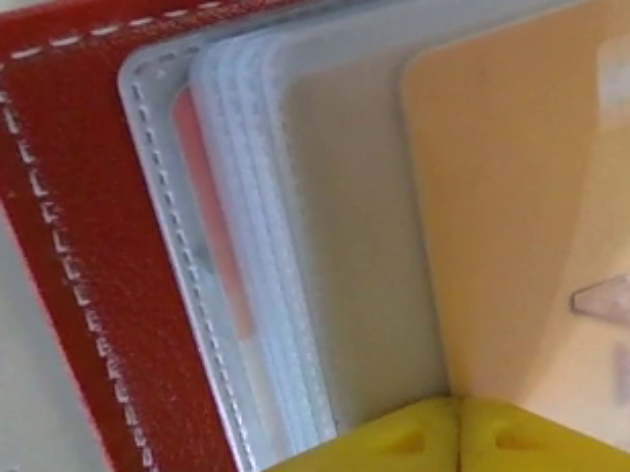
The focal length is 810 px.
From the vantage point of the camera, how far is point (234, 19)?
0.240 feet

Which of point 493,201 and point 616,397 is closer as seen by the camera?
point 493,201

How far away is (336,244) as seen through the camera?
0.078 m

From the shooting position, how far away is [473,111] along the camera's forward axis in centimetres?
7.7

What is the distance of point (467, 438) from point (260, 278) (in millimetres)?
26

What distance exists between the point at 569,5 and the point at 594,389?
0.051m

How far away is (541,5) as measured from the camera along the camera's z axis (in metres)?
0.074

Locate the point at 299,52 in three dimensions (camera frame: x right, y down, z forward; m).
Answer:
(-0.001, -0.016, 0.068)

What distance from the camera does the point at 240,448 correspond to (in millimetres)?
92

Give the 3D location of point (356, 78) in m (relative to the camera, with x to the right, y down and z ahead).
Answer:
(0.004, -0.014, 0.071)

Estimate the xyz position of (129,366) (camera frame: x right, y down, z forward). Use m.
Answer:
(-0.018, 0.013, 0.086)

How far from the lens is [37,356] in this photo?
8.6cm

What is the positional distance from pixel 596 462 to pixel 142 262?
0.152 ft

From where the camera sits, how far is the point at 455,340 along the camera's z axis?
0.088 meters

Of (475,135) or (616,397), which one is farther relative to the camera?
(616,397)

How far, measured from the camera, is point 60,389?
0.089 m

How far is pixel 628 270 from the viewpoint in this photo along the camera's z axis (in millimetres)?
94

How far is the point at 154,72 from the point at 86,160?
0.010m

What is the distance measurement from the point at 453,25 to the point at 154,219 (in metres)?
0.033

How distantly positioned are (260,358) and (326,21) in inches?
1.40
